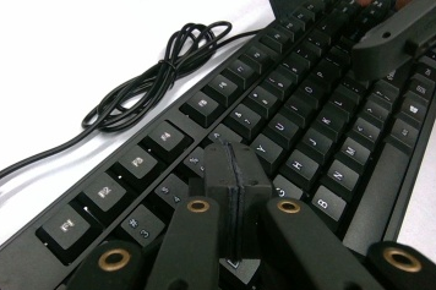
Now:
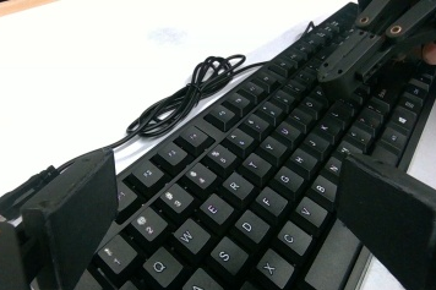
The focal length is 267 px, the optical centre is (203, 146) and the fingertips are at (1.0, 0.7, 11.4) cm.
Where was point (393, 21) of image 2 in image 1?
out of view
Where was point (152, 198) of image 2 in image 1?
[109, 228]
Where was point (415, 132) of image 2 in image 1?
[426, 124]
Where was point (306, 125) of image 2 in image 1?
[305, 118]
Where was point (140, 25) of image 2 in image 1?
out of view
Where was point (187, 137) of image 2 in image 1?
[158, 138]
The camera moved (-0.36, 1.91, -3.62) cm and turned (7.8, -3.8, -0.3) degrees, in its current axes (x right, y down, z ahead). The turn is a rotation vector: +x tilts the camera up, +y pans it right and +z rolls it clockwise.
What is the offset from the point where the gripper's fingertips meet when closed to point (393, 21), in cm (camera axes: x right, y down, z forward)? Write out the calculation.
Match in image 1: out of view, so can't triangulate
Estimated depth ≈ 17.0 cm
Right of the camera ≈ 12.3 cm
Down from the camera ≈ -8.1 cm
Offset = (right, down, depth) - fingertips = (12.3, -8.1, 17.0) - (1.0, 0.7, 11.4) = (11.3, -8.8, 5.6) cm
Would the fingertips close on that exact spot? no
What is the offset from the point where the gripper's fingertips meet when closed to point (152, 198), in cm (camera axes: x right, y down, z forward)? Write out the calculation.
Match in image 1: (109, 228)
Lens distortion: small
Corrected for the turn = (109, 228) rotated by (-7.8, 3.8, 0.3) degrees = (124, 267)
Shift in y = 267 - 198 = 69 px
Pixels from centre = 267 - 146 = 121 px
Depth = (focal length * move down - pixels from centre * move ahead) / shift = (267 * 1.91 - 121 * (-3.62)) / 69 = (509.97 - (-438.02)) / 69 = 947.99 / 69 = 13.7 cm
Right of the camera = (x - centre x) * depth / focal length = (152 - 203) * 13.7 / 267 = -2.6 cm
Down from the camera = (y - centre y) * depth / focal length = (198 - 146) * 13.7 / 267 = 2.7 cm
Offset = (right, down, depth) - fingertips = (-2.6, 2.7, 13.7) - (1.0, 0.7, 11.4) = (-3.6, 2.0, 2.3) cm
Would the fingertips close on that exact spot? no
